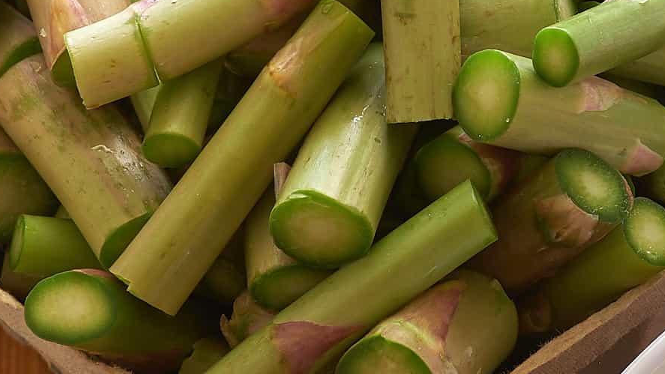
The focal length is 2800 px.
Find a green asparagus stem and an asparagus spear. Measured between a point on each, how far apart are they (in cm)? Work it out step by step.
Green asparagus stem: pixel (240, 158), depth ≈ 44.1 cm
Asparagus spear: pixel (343, 311), depth ≈ 43.2 cm
Offset in the image plane ≈ 2.9 cm
Depth offset = 44.1 - 43.2 = 0.9 cm
Distance = √(offset in the image plane² + depth offset²) = √(2.9² + 0.9²) = 3.0 cm
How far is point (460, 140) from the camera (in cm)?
44.4
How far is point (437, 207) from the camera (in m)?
0.43
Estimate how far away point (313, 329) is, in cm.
43.2
